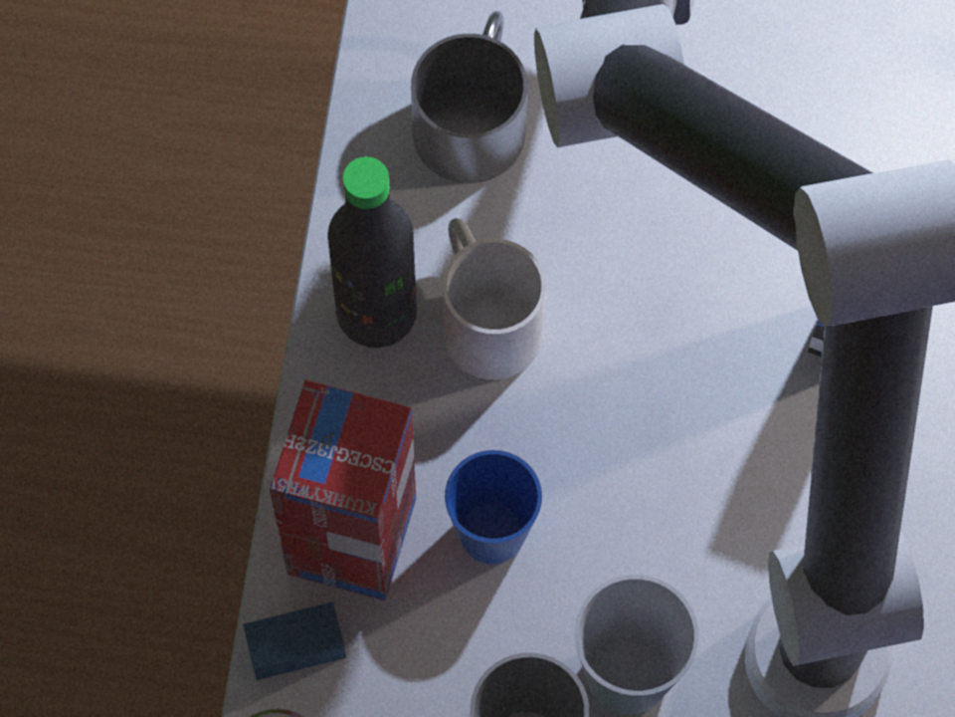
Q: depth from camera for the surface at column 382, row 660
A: 1.92 m
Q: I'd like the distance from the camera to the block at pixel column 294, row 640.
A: 1.90 m
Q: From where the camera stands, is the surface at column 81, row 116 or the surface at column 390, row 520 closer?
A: The surface at column 390, row 520
